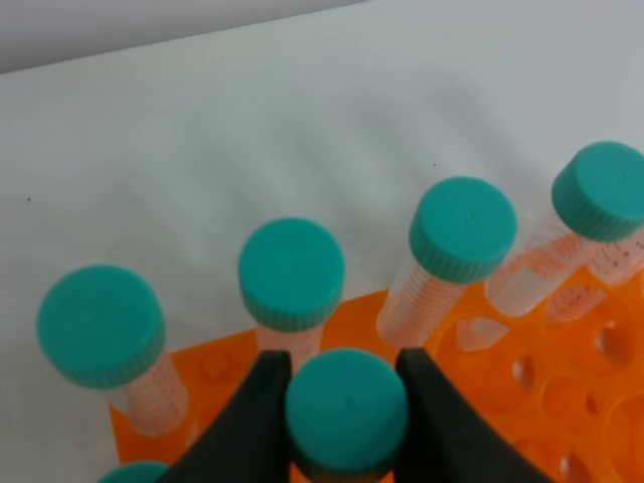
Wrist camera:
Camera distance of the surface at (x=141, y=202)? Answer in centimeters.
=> 25 cm
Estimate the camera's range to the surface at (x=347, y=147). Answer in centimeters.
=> 28 cm
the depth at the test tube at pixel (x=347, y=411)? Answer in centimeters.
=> 10 cm
